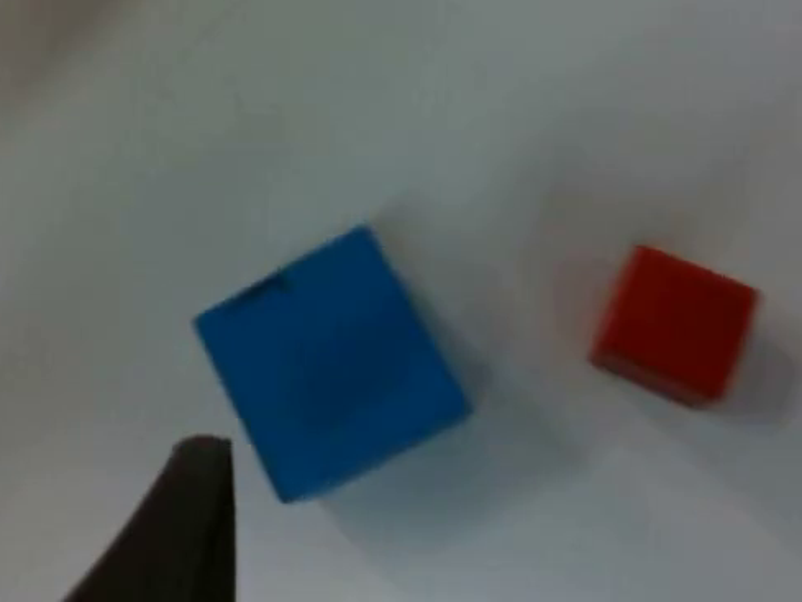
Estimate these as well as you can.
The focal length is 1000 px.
Of two statements, 'the red cube @ (673, 322) is left of the centre' and 'the red cube @ (673, 322) is right of the centre', which is false, the first or the second?
the first
Is the red cube @ (673, 322) the wrong answer to 'which is more to the right in this image, the red cube @ (673, 322) or the big blue cube @ (330, 361)?'
no
